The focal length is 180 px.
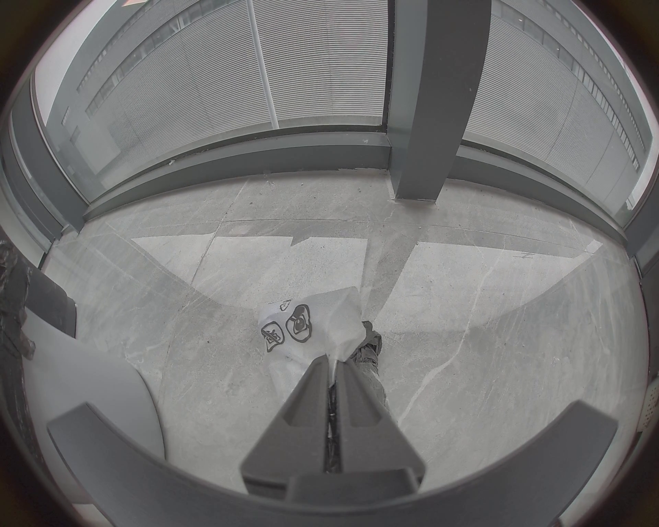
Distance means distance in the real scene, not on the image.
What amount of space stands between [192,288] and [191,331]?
5.6 cm

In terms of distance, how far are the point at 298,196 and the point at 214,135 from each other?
0.962 ft

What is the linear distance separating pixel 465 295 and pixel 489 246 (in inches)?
3.83

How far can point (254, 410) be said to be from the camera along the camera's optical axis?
12.6 centimetres

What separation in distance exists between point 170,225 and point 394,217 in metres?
0.39

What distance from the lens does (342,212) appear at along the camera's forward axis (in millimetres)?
237

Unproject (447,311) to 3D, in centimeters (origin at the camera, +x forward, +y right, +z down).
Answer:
(15.8, 12.1, 4.8)

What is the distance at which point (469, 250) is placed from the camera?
192 millimetres

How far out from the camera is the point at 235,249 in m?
0.22

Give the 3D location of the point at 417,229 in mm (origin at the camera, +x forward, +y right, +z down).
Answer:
(214, 114, -44)

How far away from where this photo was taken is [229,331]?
16.5cm

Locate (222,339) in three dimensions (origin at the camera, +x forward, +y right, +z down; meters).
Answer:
(0.161, -0.110, 0.079)

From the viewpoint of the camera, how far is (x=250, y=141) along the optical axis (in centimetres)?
30.6

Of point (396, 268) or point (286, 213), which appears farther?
point (286, 213)

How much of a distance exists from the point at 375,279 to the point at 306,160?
0.24 meters

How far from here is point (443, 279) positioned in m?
0.18

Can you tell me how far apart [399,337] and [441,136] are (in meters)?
0.22

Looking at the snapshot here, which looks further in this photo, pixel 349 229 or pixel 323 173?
pixel 323 173

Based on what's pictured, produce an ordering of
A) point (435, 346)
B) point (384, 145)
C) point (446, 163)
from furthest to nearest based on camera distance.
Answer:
point (384, 145)
point (446, 163)
point (435, 346)

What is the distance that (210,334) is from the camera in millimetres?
164

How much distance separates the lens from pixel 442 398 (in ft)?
0.39

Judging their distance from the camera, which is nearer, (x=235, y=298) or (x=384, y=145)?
(x=235, y=298)

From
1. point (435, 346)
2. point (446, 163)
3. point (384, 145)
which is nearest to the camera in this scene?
point (435, 346)
